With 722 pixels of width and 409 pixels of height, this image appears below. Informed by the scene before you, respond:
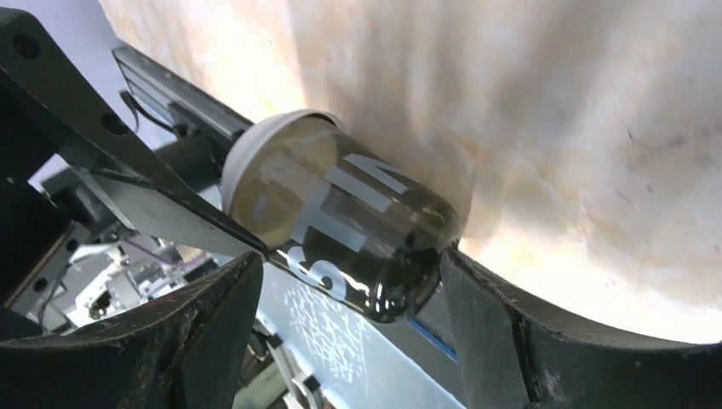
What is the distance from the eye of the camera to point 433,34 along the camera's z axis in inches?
5.63

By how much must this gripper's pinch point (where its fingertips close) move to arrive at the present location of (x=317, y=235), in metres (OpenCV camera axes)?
(-0.014, -0.009, 0.001)

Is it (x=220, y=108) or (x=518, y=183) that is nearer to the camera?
(x=518, y=183)

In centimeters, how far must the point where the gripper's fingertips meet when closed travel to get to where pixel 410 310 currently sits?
3.4

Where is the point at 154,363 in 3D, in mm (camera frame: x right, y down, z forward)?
(-40, 30, 70)

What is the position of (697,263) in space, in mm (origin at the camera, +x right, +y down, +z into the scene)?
(107, 18, 115)

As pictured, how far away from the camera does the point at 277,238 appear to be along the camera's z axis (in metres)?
0.156

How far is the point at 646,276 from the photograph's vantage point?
130mm

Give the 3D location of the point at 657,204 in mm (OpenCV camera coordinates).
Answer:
(94, -1, 115)

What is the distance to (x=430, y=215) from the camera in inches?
5.93

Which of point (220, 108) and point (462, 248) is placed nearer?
point (462, 248)

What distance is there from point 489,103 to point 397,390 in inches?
13.03

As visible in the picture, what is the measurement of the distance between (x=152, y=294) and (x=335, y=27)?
0.708m

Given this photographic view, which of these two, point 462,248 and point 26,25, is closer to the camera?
point 26,25

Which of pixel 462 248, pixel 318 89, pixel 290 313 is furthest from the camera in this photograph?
pixel 290 313

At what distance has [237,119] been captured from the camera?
1.115 ft

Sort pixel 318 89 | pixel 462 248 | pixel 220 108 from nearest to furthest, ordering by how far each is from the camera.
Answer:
pixel 462 248 → pixel 318 89 → pixel 220 108

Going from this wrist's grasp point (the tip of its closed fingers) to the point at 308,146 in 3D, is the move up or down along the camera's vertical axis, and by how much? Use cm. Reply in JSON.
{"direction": "up", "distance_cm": 4.8}

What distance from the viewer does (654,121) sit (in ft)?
0.343

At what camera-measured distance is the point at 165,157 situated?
0.377m

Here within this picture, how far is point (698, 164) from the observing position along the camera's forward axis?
10.2 centimetres

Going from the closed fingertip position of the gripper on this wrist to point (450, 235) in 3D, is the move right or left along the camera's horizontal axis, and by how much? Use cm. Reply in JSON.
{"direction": "right", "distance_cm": 4.2}

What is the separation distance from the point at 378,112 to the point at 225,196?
0.283 feet

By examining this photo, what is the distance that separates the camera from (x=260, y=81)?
0.267 m

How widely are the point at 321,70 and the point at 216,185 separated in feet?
0.853

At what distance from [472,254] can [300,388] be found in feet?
2.123

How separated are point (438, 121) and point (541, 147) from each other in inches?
1.83
